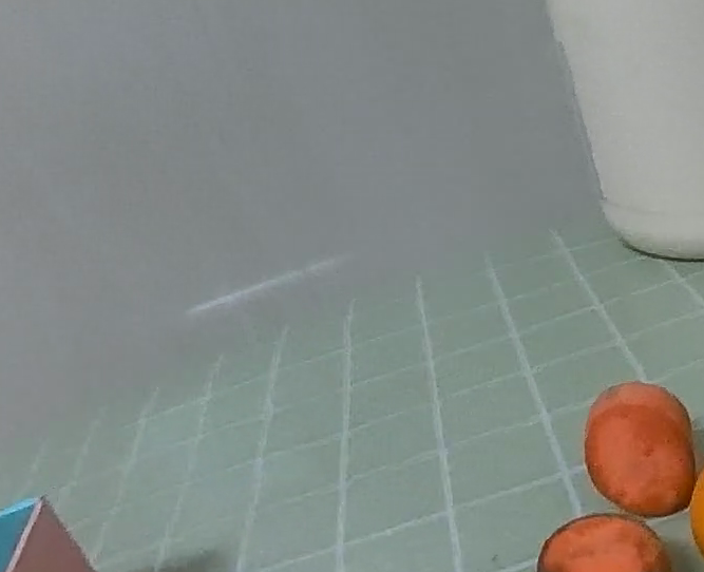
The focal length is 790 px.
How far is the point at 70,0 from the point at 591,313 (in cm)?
33.0

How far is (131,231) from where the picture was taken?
455mm

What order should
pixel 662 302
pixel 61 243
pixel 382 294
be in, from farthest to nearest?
pixel 61 243, pixel 382 294, pixel 662 302

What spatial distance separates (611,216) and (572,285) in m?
0.039

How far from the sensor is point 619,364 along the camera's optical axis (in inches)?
10.56

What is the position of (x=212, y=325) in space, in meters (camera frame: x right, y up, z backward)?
(-0.084, -0.022, -0.472)

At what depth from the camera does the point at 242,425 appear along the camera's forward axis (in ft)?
1.119

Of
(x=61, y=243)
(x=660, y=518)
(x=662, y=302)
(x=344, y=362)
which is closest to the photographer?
(x=660, y=518)

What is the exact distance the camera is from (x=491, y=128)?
41.9 centimetres

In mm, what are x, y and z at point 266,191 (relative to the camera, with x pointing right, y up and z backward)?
(-49, 53, -442)

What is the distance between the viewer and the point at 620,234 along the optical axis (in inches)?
13.93

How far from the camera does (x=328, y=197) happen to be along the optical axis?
0.440 m

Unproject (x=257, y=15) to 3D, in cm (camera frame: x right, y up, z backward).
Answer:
(-5.5, 14.7, -41.0)

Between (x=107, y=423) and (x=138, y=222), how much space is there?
11.8 cm

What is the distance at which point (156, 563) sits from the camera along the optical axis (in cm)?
26.9

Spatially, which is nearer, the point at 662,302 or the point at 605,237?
the point at 662,302

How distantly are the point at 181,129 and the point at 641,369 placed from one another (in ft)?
0.942

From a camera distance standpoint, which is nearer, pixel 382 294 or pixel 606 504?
pixel 606 504

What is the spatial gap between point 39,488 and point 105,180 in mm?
176

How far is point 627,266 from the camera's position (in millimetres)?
338

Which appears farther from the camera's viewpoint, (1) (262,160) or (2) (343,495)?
(1) (262,160)

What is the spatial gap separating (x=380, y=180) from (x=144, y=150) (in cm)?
13.6

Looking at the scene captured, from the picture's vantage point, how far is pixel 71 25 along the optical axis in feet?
1.368
